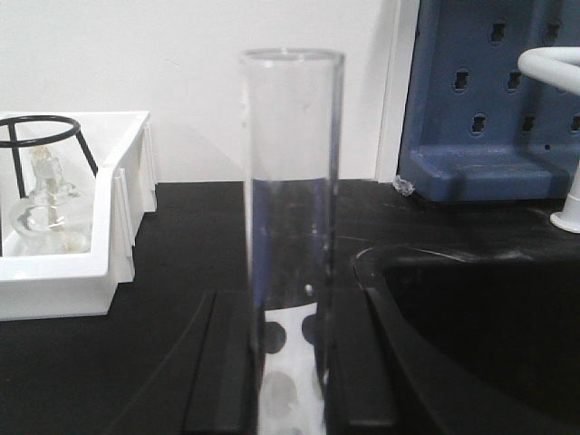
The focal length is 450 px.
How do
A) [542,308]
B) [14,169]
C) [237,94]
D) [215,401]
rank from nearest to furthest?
[215,401]
[14,169]
[542,308]
[237,94]

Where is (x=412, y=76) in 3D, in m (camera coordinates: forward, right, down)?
(0.567, 0.156, -0.162)

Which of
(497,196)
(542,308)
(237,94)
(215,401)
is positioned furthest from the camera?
(237,94)

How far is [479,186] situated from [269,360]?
494 millimetres

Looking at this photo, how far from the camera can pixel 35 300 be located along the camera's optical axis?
1.157 ft

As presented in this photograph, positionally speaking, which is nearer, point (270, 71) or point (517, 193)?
point (270, 71)

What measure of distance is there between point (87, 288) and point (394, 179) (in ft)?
1.350

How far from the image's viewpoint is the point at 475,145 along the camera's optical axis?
60.1 centimetres

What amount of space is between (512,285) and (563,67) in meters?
0.224

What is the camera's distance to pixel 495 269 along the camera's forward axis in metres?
0.458

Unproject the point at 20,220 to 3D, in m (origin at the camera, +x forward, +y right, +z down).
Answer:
(0.389, -0.231, 0.013)

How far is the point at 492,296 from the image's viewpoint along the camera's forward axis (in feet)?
1.543

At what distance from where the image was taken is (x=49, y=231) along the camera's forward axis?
405 mm

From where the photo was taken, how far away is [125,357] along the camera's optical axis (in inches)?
12.93

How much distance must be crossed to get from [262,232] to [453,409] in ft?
0.152

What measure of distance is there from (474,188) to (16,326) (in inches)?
18.89

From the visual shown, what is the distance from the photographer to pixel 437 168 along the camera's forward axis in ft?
1.785

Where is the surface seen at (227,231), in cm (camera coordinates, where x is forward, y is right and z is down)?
(49.7, -6.9, 3.0)

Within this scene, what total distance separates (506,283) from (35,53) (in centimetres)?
58.4

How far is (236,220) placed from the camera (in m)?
0.520

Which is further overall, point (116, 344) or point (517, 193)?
point (517, 193)

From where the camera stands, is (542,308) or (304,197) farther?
(542,308)

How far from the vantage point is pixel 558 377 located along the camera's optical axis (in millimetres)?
526
